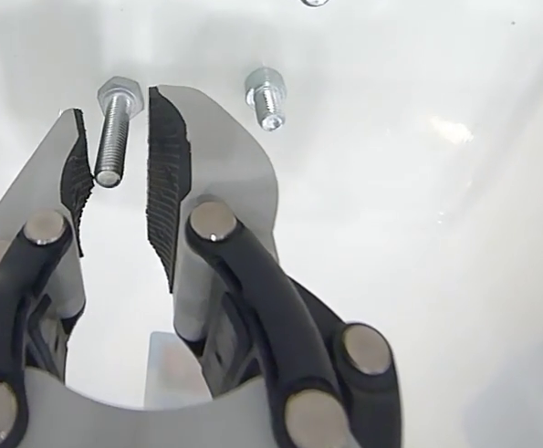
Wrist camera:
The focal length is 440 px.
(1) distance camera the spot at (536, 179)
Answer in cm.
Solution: Roughly 18.9 centimetres.
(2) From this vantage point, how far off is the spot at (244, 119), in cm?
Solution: The camera is 14.7 centimetres from the spot at (244, 119).
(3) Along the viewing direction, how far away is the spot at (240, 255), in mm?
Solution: Close to 85 millimetres.
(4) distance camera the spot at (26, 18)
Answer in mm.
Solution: Depth: 107 millimetres.
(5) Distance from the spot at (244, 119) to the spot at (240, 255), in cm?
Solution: Approximately 7.4 centimetres.
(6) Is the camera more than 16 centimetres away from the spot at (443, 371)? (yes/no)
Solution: yes
